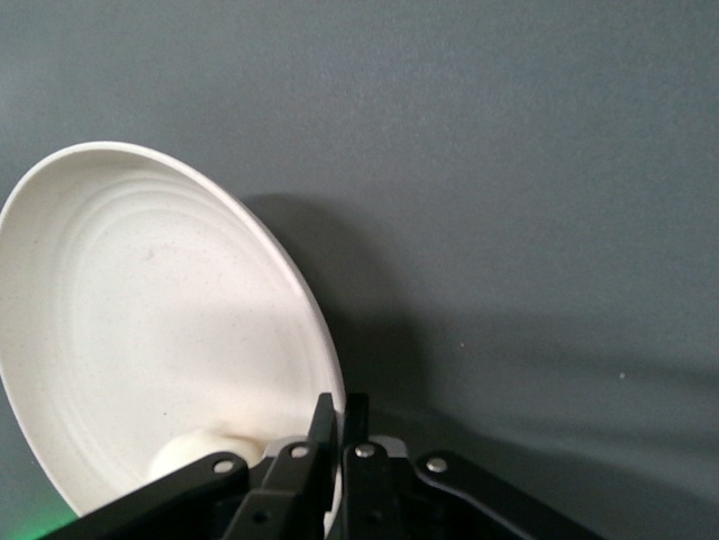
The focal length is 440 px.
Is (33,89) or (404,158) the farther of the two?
(33,89)

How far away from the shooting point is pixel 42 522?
384 millimetres

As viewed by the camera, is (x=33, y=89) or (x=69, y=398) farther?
(x=33, y=89)

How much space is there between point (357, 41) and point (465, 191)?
73mm

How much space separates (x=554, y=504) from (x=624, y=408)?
44 millimetres

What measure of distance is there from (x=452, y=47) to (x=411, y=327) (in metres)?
0.10

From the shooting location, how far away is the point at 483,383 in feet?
0.52

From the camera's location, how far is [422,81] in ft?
0.51

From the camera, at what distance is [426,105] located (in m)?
0.16

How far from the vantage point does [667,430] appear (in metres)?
0.13

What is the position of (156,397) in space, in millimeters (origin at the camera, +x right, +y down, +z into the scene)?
(-118, 72, 248)

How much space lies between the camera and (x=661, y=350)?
0.422 ft

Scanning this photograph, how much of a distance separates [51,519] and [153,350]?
0.849 ft

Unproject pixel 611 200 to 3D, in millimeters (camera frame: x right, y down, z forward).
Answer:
(75, -21, 130)

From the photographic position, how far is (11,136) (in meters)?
0.32

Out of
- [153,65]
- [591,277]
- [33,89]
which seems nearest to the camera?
[591,277]

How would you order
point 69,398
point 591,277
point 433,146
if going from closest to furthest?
point 591,277 < point 433,146 < point 69,398

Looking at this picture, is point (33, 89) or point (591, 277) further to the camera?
point (33, 89)

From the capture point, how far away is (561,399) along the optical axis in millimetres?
145

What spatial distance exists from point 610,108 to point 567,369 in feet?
0.27

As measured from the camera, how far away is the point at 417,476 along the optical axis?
109 millimetres

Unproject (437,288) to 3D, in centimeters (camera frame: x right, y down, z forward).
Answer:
(2.8, 0.6, 16.3)

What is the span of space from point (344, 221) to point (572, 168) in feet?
0.28
